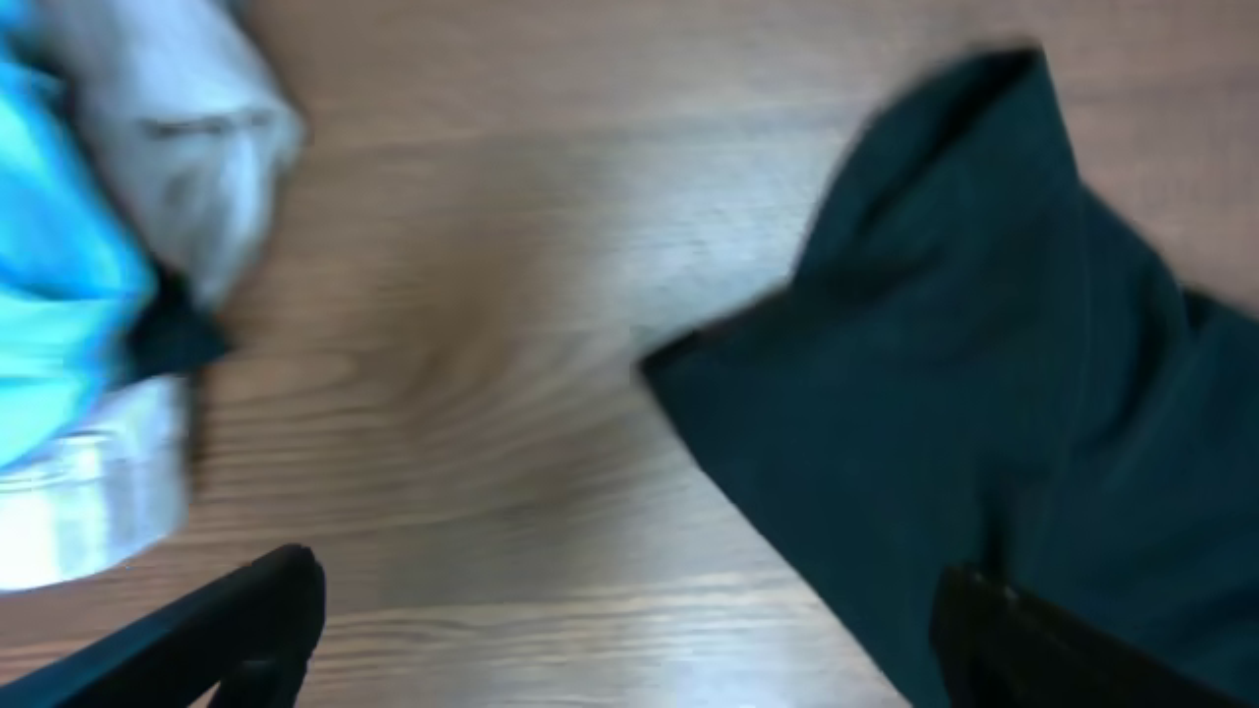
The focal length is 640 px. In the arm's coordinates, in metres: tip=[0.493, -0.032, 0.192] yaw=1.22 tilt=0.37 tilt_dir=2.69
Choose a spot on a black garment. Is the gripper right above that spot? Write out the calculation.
Black garment: at (976, 404)
Where the gripper would land: (612, 389)
Error right in the image ~ 0.172 m
Error up in the image ~ -0.006 m
Image right, in the arm's axes = (cos(yaw), sin(yaw)) = (cos(1.22), sin(1.22)) = (0.344, 0.939)
Image up, in the arm's axes = (-sin(yaw), cos(yaw)) = (-0.939, 0.344)
Move = error right * image right + error up * image up = 0.172 * (0.344, 0.939) + (-0.006) * (-0.939, 0.344) = (0.065, 0.159) m
New position = tip + move = (0.493, -0.032) + (0.065, 0.159) = (0.558, 0.127) m
Length of the move = sqrt(0.065**2 + 0.159**2) = 0.172 m
Lined up (within 0.02 m)? 0.172 >= 0.02, so no
